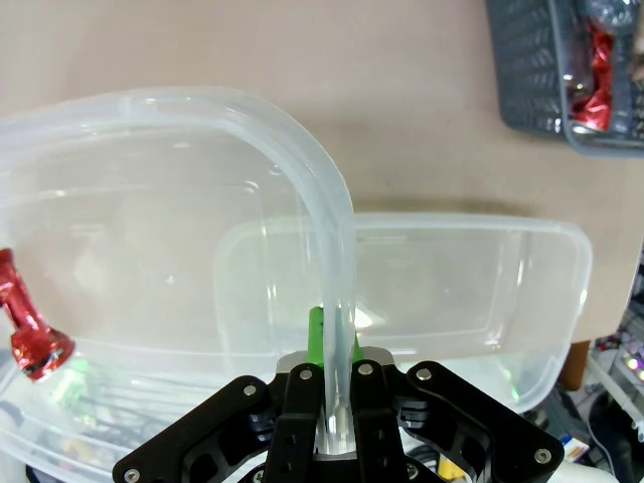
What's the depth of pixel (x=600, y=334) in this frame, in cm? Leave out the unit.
41.4
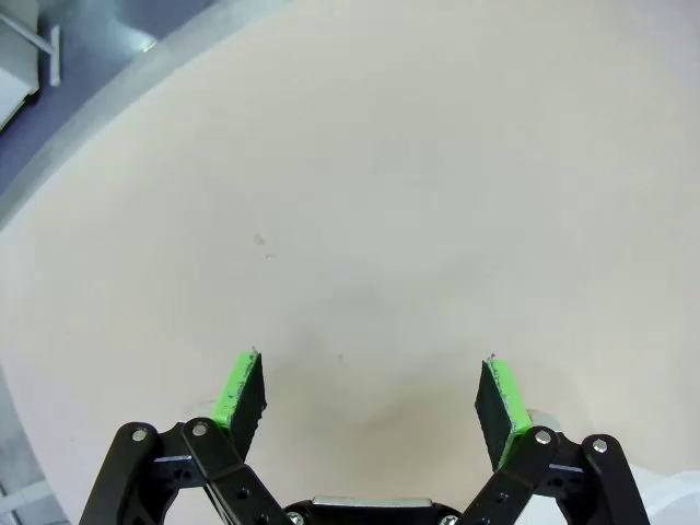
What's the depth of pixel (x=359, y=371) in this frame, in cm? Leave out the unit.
23.7
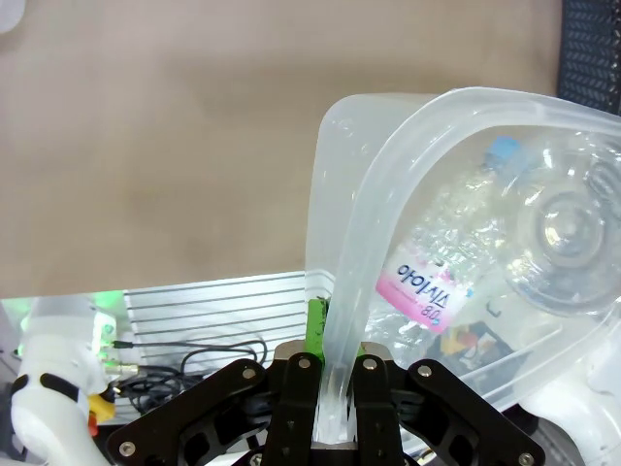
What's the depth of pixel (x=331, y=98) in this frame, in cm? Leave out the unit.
33.9
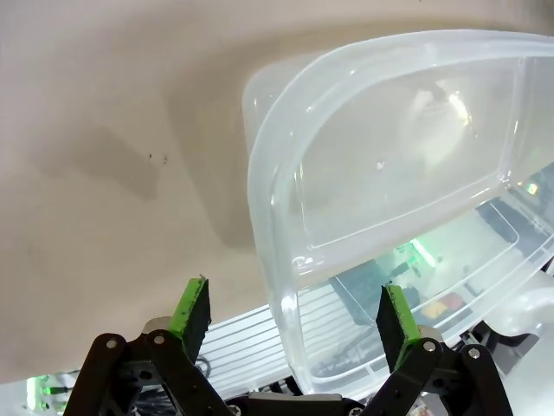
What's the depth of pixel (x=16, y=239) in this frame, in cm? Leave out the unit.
14.7
